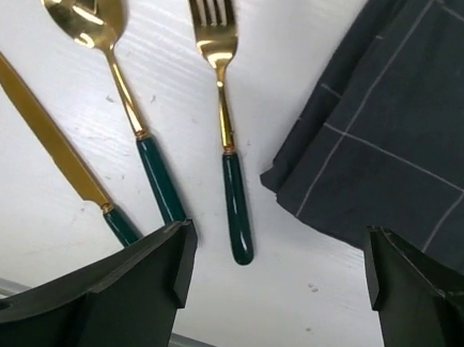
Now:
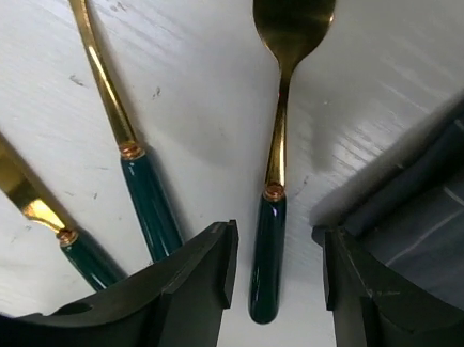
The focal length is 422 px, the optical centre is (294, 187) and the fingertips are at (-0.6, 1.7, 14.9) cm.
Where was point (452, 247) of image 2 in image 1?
[350, 170]
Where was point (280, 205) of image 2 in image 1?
[232, 158]
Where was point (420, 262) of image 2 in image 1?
[332, 185]
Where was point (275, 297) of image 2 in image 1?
[249, 236]
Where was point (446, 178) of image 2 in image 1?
[325, 118]
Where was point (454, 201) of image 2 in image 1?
[334, 131]
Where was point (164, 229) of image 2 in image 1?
[167, 193]
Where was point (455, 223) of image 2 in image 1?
[342, 150]
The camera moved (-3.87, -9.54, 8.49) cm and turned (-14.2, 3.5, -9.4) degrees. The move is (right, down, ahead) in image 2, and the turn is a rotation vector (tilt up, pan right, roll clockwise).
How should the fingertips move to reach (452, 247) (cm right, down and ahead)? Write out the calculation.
Match in image 1: (350, 170)
Lens distortion: small
Corrected for the turn = (350, 170) rotated by (14.2, -3.5, 9.4) degrees = (336, 71)
Disparity in y = 71 - 247 = -176 px
Pixels from centre = 71 - 187 = -116 px
Depth = (focal length * move down - pixels from centre * move ahead) / disparity = (422 * (-9.54) - (-116) * 8.49) / (-176) = (-4025.88 - (-984.84)) / (-176) = -3041.04 / (-176) = 17.3 cm
Right of the camera = (x - centre x) * depth / focal length = (452 - 294) * 17.3 / 422 = 6.5 cm
Down from the camera = (y - centre y) * depth / focal length = (247 - 187) * 17.3 / 422 = 2.5 cm
From the fingertips = (right, down, depth) - fingertips = (6.5, 2.5, 17.3) - (-0.6, 1.7, 14.9) = (7.1, 0.8, 2.4) cm
Between the fingers? no
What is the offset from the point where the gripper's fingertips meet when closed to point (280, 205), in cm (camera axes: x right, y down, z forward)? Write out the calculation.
Match in image 1: (232, 158)
Lens distortion: small
Corrected for the turn = (232, 158) rotated by (14.2, -3.5, 9.4) degrees = (216, 35)
Disparity in y = 35 - 205 = -170 px
Pixels from centre = 35 - 187 = -152 px
Depth = (focal length * move down - pixels from centre * move ahead) / disparity = (422 * (-9.54) - (-152) * 8.49) / (-170) = (-4025.88 - (-1290.48)) / (-170) = -2735.4 / (-170) = 16.1 cm
Right of the camera = (x - centre x) * depth / focal length = (280 - 294) * 16.1 / 422 = -0.5 cm
Down from the camera = (y - centre y) * depth / focal length = (205 - 187) * 16.1 / 422 = 0.7 cm
From the fingertips = (right, down, depth) - fingertips = (-0.5, 0.7, 16.1) - (-0.6, 1.7, 14.9) = (0.1, -1.0, 1.2) cm
Between the fingers? maybe
